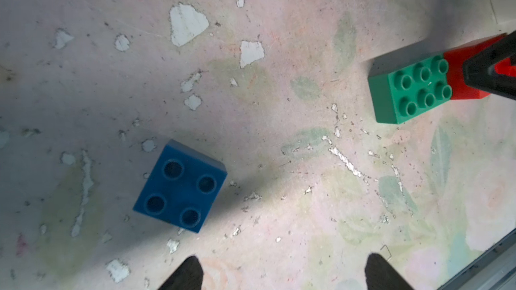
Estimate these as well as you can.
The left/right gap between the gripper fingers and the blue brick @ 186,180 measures 4.6cm left.
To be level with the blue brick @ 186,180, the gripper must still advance 2.3cm.
